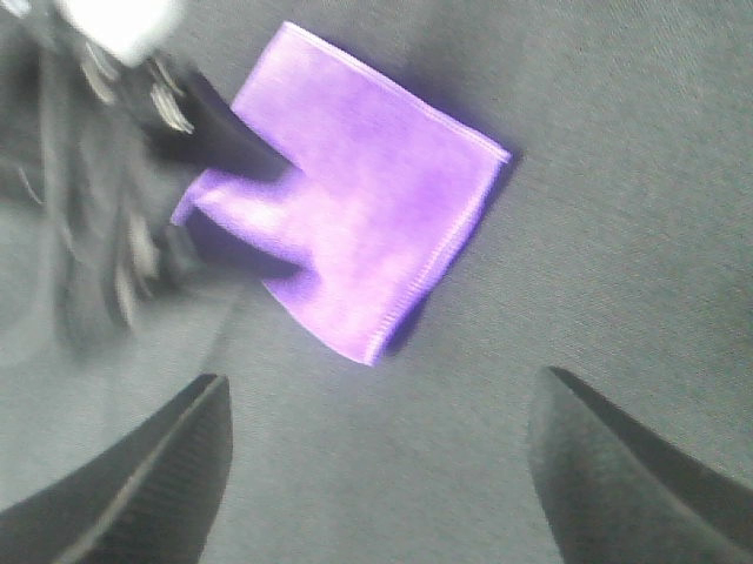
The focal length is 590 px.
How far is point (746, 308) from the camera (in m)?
0.304
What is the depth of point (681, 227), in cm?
31.6
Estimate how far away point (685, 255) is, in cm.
31.5
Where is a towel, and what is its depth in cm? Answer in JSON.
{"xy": [354, 212], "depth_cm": 36.9}
